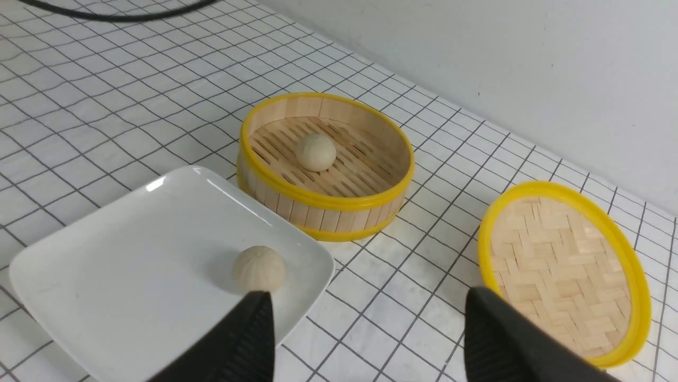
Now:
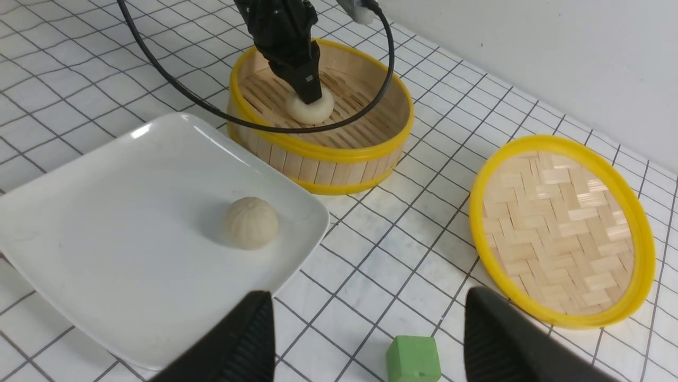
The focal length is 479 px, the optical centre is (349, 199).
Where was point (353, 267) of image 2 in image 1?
[357, 313]
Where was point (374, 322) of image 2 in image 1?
[379, 369]
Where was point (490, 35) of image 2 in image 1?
[487, 85]
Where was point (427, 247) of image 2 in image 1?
[430, 292]
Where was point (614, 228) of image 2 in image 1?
[611, 275]
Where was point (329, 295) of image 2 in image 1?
[335, 341]
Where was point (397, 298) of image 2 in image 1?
[401, 343]
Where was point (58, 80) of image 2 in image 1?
[77, 137]
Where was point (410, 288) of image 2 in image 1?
[414, 334]
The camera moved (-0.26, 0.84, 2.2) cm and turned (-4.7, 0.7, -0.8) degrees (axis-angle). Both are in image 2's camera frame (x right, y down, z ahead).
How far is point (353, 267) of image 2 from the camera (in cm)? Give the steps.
Match in image 1: (357, 313)
Lens distortion: small
Corrected for the turn = (357, 313) rotated by (4.7, -0.7, 0.8) degrees = (350, 272)
Disparity in y = 272 - 267 = 5 px, too small to triangulate
Depth ≈ 48.5 cm
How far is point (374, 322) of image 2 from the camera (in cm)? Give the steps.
Match in image 1: (379, 369)
Lens distortion: small
Corrected for the turn = (379, 369) rotated by (4.7, -0.7, 0.8) degrees = (370, 326)
Disparity in x = 370 - 374 = -4 px, too small to triangulate
Depth ≈ 44.7 cm
